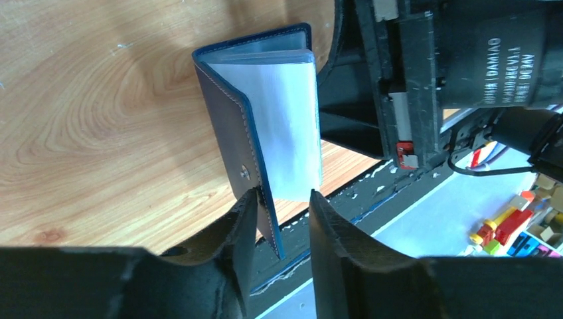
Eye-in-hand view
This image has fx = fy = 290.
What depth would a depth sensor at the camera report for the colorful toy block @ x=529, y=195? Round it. 76 cm
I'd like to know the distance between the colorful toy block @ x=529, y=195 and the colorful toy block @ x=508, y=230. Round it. 12 cm
